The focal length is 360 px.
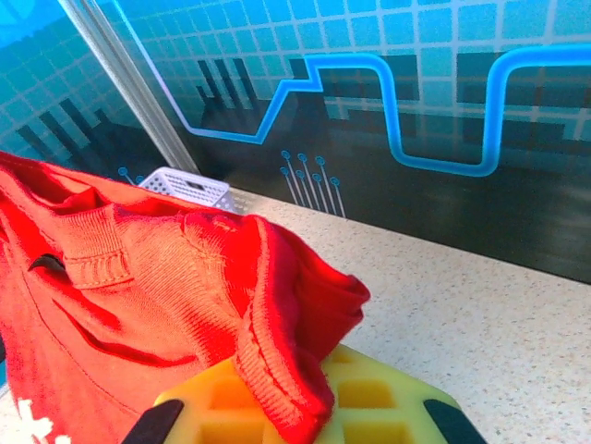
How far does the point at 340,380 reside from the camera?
0.232 ft

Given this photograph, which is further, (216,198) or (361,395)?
(216,198)

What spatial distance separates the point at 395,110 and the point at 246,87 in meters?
0.248

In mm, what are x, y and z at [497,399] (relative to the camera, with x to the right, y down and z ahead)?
(219, 189, 391)

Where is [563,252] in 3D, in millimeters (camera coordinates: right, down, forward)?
(322, 32, 432)

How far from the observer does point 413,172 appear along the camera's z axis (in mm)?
486

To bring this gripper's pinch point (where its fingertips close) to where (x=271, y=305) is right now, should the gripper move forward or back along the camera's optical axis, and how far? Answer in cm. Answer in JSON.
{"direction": "back", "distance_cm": 2.5}

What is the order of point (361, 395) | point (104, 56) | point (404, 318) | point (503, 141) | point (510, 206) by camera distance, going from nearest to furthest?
point (361, 395), point (503, 141), point (510, 206), point (404, 318), point (104, 56)

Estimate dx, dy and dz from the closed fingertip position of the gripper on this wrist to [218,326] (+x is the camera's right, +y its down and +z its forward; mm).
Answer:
(-23, -7, 6)

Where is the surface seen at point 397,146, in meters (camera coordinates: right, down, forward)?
(0.131, -0.103, 0.471)

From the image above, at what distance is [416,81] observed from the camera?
0.393 metres

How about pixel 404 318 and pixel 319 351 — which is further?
pixel 404 318

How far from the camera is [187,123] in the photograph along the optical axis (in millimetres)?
749

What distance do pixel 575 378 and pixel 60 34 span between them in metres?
0.905

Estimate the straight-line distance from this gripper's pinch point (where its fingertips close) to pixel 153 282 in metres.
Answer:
0.049

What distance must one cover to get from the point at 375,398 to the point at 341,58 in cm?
42.7

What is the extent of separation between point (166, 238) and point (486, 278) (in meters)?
0.494

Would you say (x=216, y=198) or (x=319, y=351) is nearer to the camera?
(x=319, y=351)

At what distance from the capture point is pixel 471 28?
1.066 ft

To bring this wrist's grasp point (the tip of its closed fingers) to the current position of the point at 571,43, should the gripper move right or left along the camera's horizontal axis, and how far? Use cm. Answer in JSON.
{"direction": "right", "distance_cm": 22.2}

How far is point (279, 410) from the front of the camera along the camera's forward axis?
0.191 feet

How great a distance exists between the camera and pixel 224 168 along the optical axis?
79.5 centimetres

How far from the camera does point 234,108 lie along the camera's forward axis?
61.9cm

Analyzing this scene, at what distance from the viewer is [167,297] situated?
0.104 meters

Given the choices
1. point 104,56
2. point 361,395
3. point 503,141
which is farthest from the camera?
point 104,56

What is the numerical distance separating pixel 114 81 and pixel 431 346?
736 millimetres

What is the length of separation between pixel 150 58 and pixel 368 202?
1.562 ft
